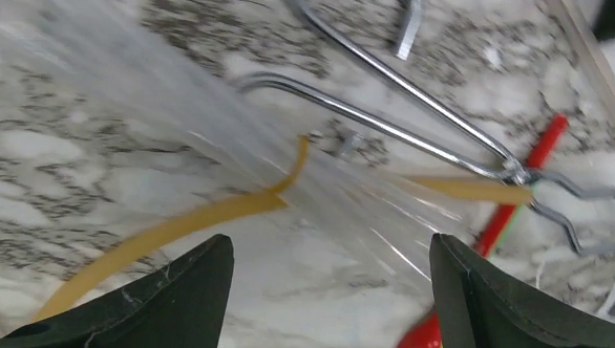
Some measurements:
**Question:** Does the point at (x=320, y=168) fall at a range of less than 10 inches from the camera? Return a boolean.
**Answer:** true

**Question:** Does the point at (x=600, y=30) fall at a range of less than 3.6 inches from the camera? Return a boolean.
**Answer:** false

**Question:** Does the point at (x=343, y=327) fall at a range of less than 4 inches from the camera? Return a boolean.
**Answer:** false

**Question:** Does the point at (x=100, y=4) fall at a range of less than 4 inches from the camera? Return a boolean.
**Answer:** false

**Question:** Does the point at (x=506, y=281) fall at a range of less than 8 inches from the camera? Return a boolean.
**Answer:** true

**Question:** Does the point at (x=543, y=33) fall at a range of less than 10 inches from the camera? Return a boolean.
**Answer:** true

